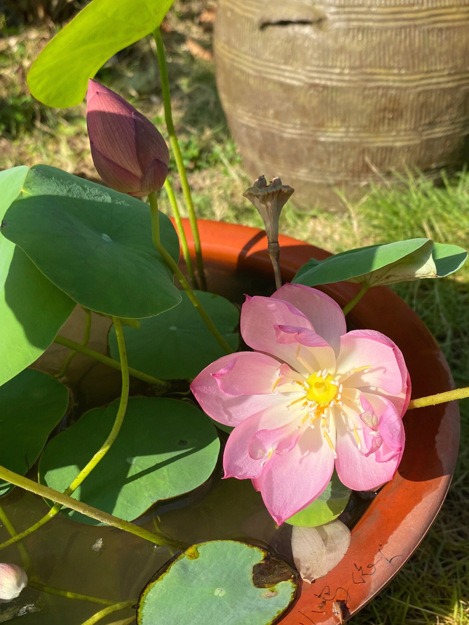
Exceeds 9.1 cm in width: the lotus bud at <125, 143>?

No

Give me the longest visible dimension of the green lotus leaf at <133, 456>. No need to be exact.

17 cm

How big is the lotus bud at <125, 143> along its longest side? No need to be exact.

10 cm

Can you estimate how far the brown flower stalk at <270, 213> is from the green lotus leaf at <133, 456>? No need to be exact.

26 cm

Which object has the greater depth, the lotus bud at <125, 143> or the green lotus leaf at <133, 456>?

The green lotus leaf

